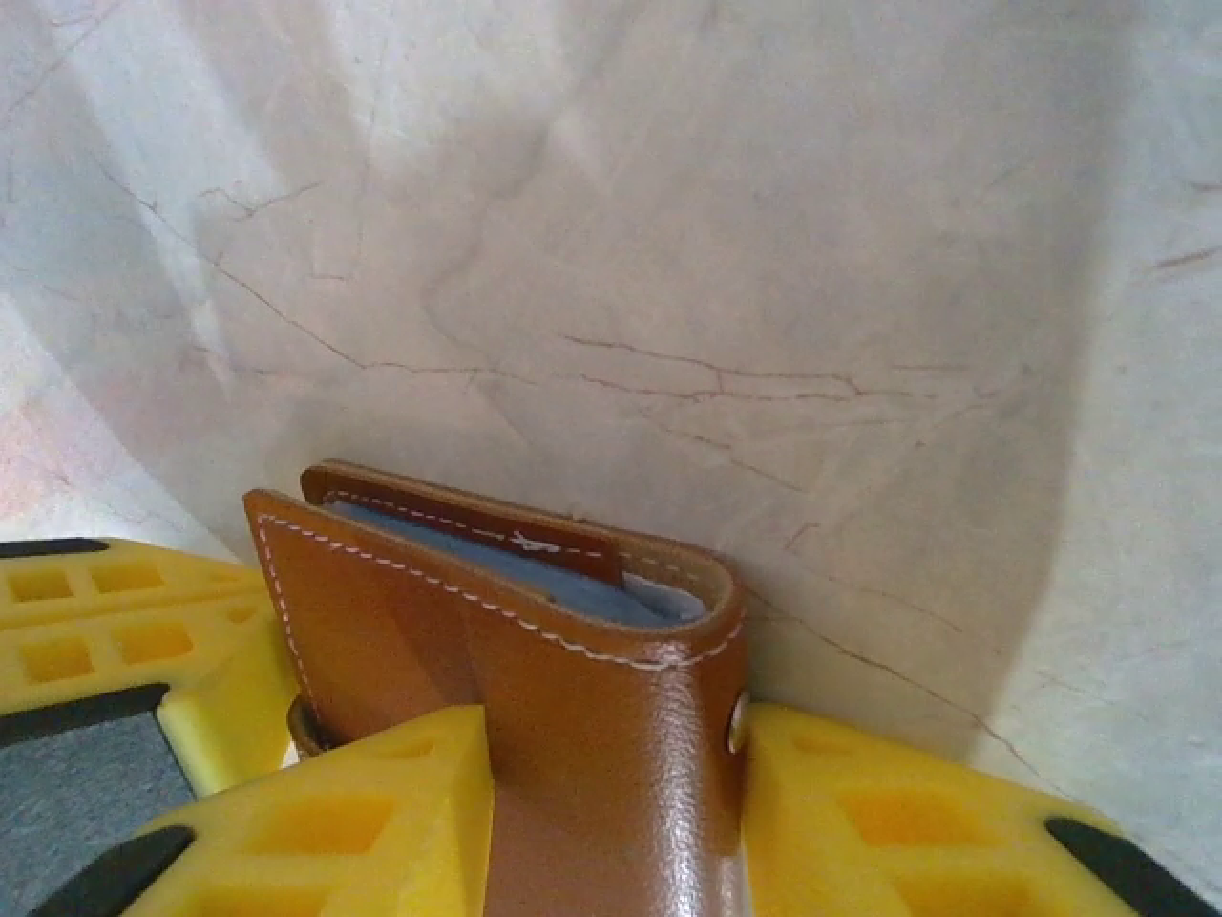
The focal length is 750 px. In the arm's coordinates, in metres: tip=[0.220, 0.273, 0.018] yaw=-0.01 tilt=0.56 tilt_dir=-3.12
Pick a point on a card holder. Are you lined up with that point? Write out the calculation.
Card holder: at (478, 631)
Where the gripper would land: (614, 744)
Gap right in the image ≈ -0.012 m
Gap up in the image ≈ 0.019 m
Image right, in the arm's axes = (cos(yaw), sin(yaw)) = (cos(-0.01), sin(-0.01)) = (1.000, -0.010)
Image up, in the arm's axes = (-sin(yaw), cos(yaw)) = (0.010, 1.000)
Move = gap right × image right + gap up × image up = -0.012 × (1.000, -0.010) + 0.019 × (0.010, 1.000) = (-0.012, 0.019) m
New position = tip + move = (0.220, 0.273) + (-0.012, 0.019) = (0.208, 0.292) m
Distance to move = √((-0.012)² + 0.019²) = 0.022 m
Lined up (within 0.02 m)? 0.022 ≥ 0.02, so no
